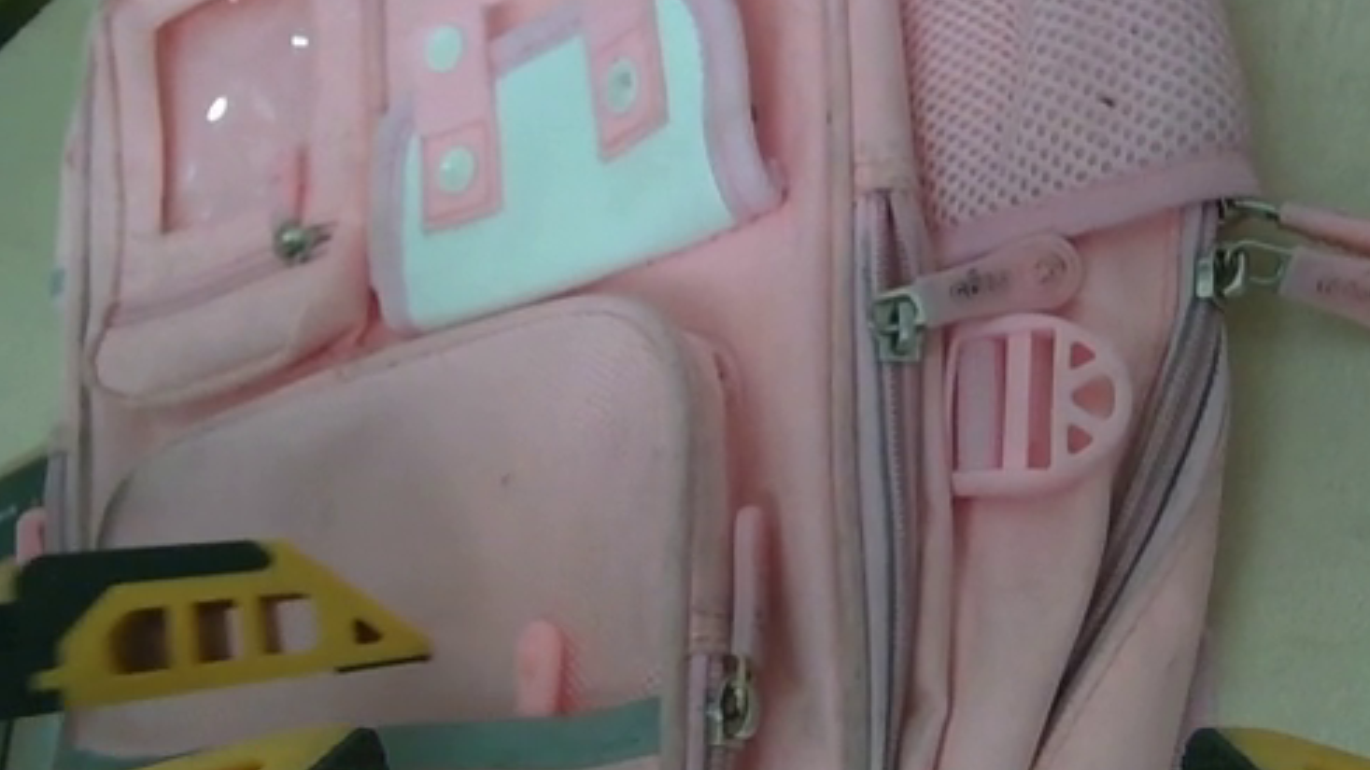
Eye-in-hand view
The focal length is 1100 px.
[INFO] width of the pink plastic buckle at pixel <1035, 387>: 0.03 m
[INFO] distance from camera to the pink plastic buckle at pixel <1035, 387>: 0.20 m
[INFO] est. distance the pink plastic buckle at pixel <1035, 387> to the pink backpack at pixel <659, 161>: 0.10 m
